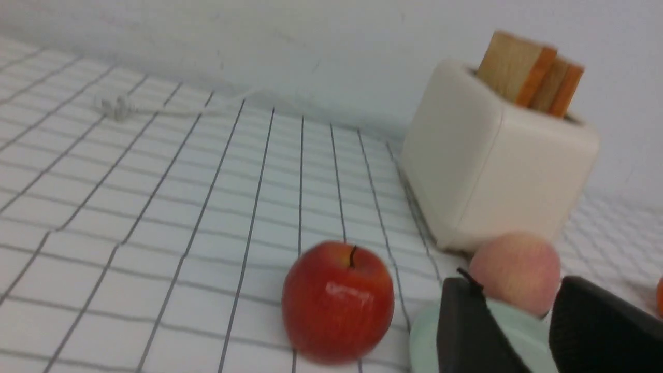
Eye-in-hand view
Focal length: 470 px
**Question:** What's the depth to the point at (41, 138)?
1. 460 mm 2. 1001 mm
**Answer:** 1

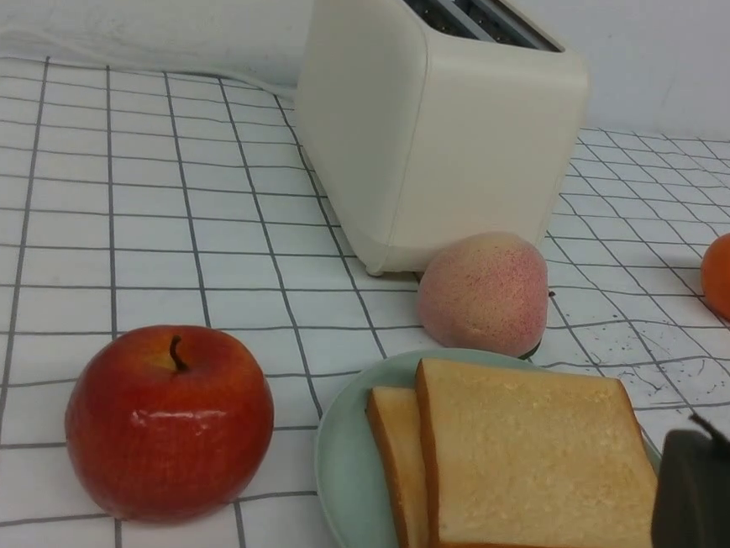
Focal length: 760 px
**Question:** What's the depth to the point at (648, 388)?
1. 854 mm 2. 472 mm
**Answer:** 2

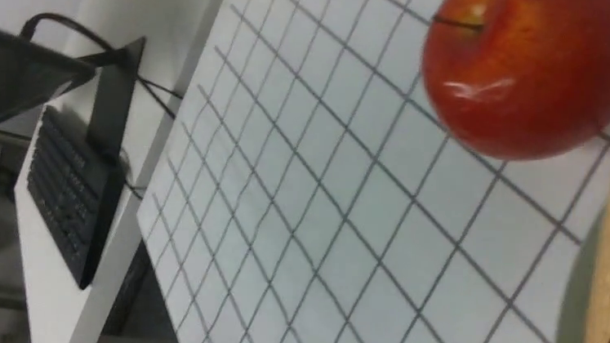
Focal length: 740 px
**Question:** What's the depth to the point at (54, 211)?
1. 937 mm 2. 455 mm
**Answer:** 1

